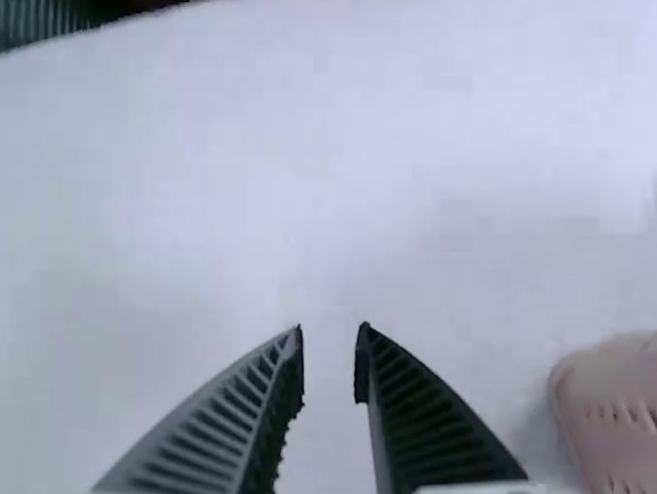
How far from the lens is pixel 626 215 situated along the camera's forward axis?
0.236 meters

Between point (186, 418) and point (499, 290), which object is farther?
point (499, 290)

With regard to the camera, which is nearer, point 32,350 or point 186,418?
point 186,418

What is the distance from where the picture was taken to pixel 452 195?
0.248 m

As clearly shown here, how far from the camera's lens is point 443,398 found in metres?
0.103

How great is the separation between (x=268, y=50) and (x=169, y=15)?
0.222 feet

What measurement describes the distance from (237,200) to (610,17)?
205 millimetres

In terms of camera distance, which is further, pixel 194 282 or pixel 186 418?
pixel 194 282

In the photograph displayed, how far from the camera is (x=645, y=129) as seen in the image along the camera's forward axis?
0.240 meters

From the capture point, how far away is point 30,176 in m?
0.287

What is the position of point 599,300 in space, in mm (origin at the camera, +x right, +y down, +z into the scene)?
(123, 24, 232)

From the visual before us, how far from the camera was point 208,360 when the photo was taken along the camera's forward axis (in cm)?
25.0

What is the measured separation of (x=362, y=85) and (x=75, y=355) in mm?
203

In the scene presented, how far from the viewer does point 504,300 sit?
23.7 centimetres

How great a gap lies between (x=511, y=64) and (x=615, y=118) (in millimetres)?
55

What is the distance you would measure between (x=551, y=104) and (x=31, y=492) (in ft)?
1.044

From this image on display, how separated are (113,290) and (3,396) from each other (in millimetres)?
78

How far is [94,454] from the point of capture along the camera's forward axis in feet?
0.817

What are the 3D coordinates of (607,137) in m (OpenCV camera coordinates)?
(0.132, -0.052, 0.242)

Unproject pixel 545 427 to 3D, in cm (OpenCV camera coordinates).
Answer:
(9.5, 7.9, 22.5)

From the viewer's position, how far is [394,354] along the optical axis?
121 millimetres
